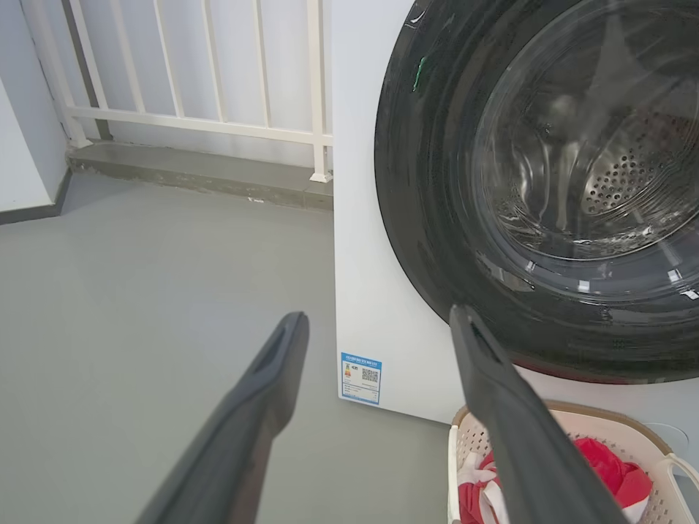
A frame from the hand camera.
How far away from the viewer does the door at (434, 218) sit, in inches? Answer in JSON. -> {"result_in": 13.9}
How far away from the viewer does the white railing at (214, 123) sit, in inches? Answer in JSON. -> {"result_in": 45.1}
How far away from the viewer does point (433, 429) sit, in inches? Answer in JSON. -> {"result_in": 21.8}
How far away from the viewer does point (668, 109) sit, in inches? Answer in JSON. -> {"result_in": 10.9}
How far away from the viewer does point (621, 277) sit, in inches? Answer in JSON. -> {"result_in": 14.4}
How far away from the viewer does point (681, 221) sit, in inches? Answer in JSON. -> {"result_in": 12.8}
